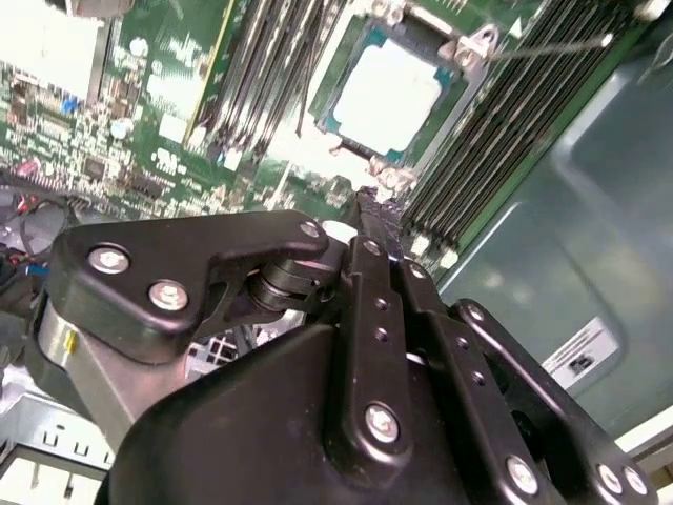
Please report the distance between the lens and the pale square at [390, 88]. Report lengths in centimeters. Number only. 20.3
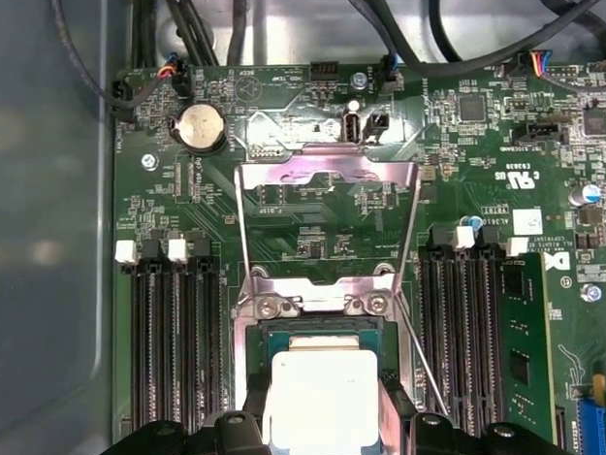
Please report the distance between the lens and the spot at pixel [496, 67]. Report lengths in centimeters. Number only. 17.9
